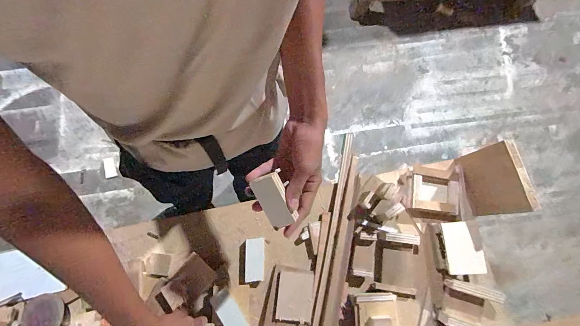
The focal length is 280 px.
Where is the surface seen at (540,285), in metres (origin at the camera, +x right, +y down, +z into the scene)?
(1.202, 0.594, 1.410)

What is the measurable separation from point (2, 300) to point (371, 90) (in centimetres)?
159.6

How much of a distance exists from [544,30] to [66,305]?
8.632 ft

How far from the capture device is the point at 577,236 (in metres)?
1.36

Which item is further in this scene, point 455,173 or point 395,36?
point 395,36

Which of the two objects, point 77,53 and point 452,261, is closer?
point 77,53

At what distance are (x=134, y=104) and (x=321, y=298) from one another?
47.5 cm

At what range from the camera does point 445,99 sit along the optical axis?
161.8cm

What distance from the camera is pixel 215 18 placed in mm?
239

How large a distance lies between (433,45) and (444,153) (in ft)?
2.15

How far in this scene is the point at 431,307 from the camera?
57.8 cm

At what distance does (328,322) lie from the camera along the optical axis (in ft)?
1.77

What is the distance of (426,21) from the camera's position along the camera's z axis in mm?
1760

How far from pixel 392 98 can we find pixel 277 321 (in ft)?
4.48

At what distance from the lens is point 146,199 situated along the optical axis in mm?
1389

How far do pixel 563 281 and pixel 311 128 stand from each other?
1.69 m

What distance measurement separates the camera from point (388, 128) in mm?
1547

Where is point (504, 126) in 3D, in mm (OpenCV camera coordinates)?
(1148, -193, 1574)

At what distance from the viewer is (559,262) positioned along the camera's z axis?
4.544 feet

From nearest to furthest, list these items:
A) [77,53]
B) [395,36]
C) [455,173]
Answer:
1. [77,53]
2. [455,173]
3. [395,36]

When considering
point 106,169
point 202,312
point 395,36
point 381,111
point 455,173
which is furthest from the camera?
point 395,36

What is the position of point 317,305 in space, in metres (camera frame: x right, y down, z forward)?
(0.052, 0.278, 0.551)

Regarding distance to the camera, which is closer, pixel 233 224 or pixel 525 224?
pixel 233 224
